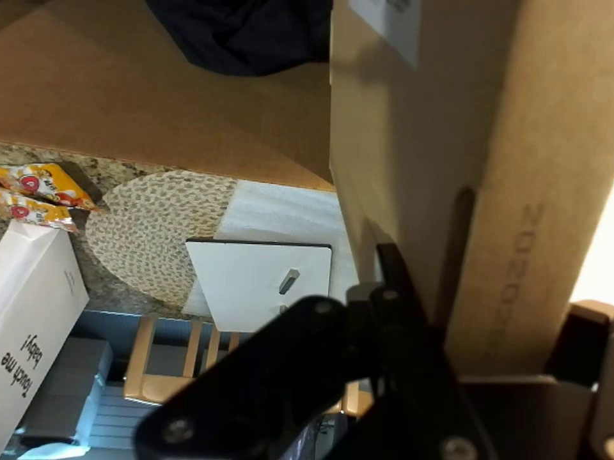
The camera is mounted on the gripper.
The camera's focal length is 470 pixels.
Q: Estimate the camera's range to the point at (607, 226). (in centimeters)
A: about 34.3 centimeters
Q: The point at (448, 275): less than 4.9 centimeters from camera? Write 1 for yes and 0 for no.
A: 0
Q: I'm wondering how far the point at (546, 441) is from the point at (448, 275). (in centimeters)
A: about 3.4 centimeters
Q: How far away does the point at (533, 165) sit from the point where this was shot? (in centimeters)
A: about 7.3 centimeters
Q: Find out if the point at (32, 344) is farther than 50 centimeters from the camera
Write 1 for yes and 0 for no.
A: 1
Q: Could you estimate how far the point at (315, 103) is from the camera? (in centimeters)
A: about 39.9 centimeters
